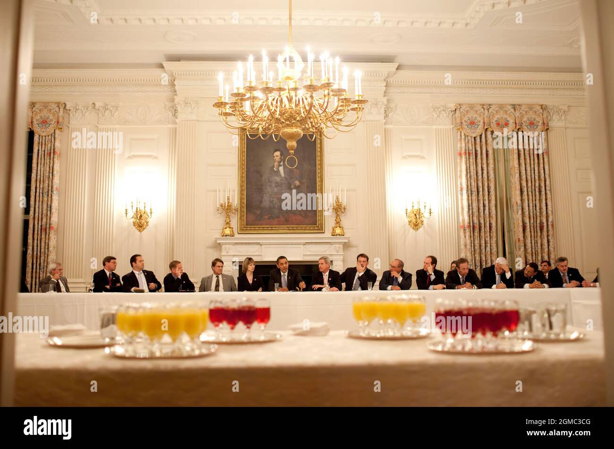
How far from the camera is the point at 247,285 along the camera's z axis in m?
6.90

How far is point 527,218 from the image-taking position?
909 cm

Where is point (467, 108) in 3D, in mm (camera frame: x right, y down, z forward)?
(3016, -2172, 9266)

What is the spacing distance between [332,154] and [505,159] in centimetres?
332

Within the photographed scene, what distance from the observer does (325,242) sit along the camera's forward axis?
857 cm

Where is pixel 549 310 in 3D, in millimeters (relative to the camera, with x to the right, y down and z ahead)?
(778, 277, 1583)

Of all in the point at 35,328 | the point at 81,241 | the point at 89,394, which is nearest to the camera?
the point at 89,394

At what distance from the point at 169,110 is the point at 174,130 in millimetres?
387

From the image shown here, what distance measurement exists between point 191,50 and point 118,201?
2969mm

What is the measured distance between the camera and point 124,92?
9.05 m

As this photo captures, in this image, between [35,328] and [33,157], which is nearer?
[35,328]

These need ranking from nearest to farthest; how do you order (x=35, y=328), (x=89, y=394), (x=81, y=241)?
(x=89, y=394)
(x=35, y=328)
(x=81, y=241)

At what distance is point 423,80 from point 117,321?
345 inches

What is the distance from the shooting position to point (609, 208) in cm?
142

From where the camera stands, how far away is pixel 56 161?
29.2 ft

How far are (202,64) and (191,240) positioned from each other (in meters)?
3.10

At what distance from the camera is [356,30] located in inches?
316

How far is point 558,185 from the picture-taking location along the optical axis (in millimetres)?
9312

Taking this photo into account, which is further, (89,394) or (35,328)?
(35,328)

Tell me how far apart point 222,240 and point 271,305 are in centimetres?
412

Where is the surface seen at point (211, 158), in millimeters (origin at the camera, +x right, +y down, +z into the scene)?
(-1716, -1182, 8836)

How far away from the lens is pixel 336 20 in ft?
25.4
